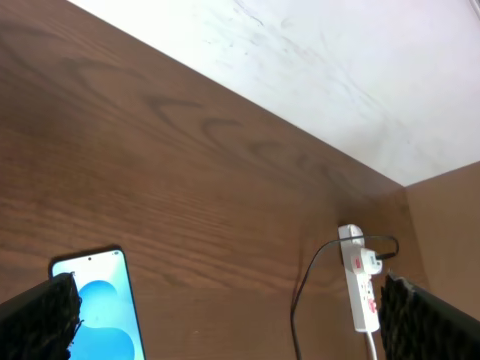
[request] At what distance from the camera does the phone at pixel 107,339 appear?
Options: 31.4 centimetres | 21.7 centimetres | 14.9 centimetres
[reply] 31.4 centimetres
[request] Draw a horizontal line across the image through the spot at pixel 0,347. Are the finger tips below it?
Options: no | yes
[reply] no
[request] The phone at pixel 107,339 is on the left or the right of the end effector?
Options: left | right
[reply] left
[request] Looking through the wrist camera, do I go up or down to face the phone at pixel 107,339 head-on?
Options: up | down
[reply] down
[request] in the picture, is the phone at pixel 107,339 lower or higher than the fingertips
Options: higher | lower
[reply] lower
